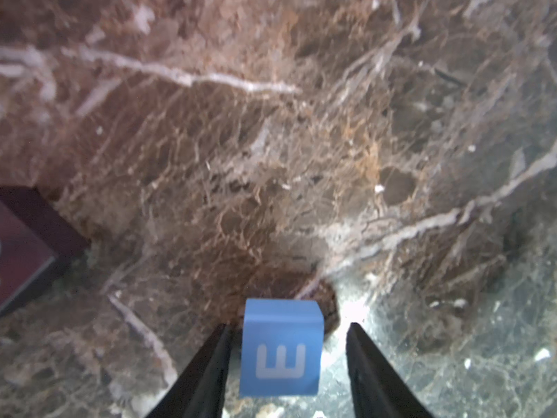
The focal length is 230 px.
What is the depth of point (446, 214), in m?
0.106
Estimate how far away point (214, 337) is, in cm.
8.4
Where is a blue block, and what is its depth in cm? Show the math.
Location: (282, 337)
Edges: (242, 346), (321, 350)
Apparent span = √((321 − 242)² + (350 − 346)²) = 79 px
Real span ≈ 2.9 cm
Distance = focal length × real span ÷ apparent span = 230 × 2.9 ÷ 79 = 8.4 cm
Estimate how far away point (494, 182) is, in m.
0.108
